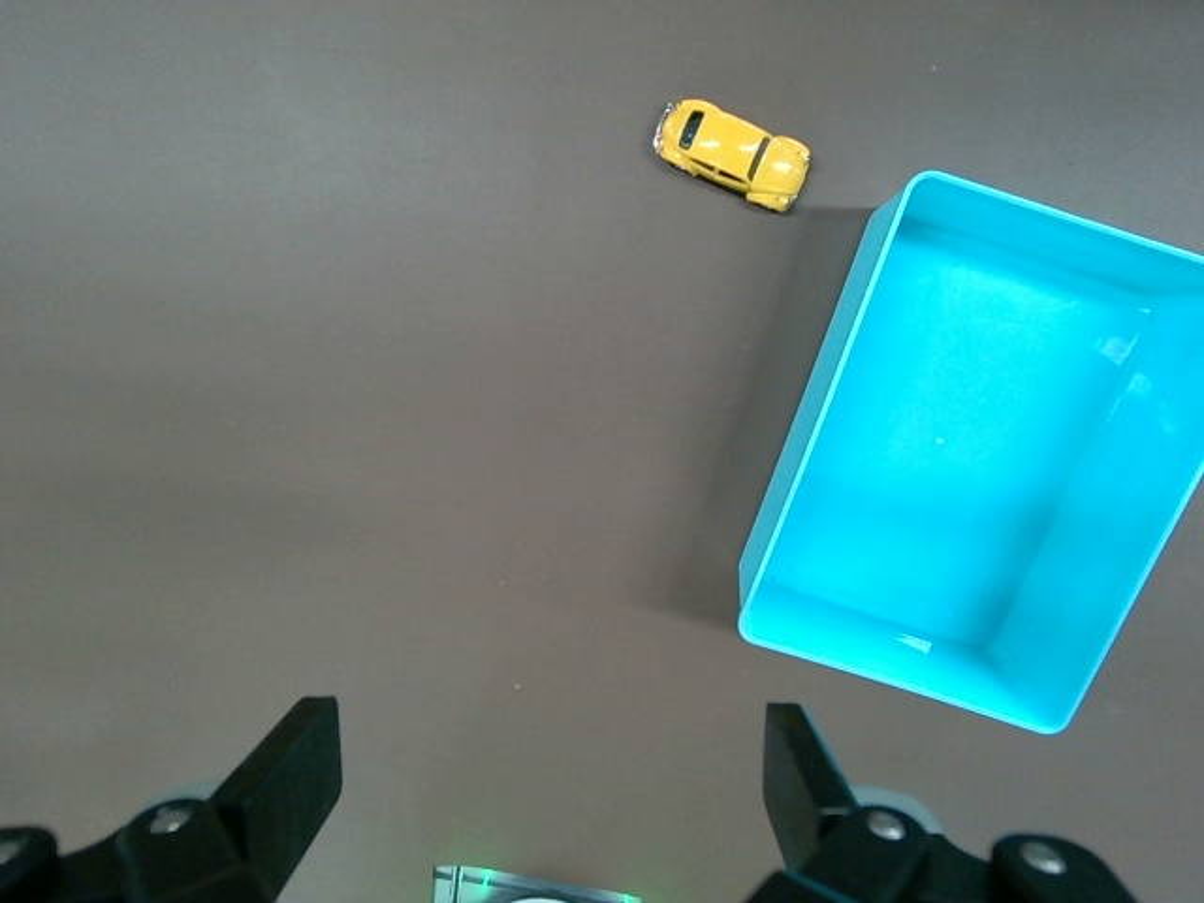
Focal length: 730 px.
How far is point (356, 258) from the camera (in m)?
0.56
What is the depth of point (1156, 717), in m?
0.60
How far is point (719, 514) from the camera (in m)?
0.59
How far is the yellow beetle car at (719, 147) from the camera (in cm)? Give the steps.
Real span ≈ 10.9 cm
Edges: (661, 123), (803, 183)
Span in pixels = √((803 - 661)² + (183 - 123)²) = 154 px
Depth = focal length × real span / span in pixels = 730 × 10.9 / 154 = 51.7 cm
